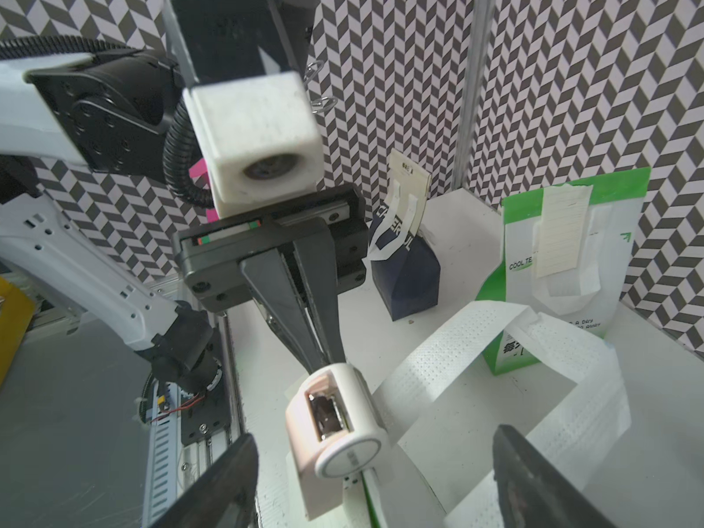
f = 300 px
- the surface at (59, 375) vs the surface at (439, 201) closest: the surface at (59, 375)
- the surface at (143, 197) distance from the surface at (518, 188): 827 millimeters
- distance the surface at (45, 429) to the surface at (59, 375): 98 millimeters
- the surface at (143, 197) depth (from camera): 607 millimeters
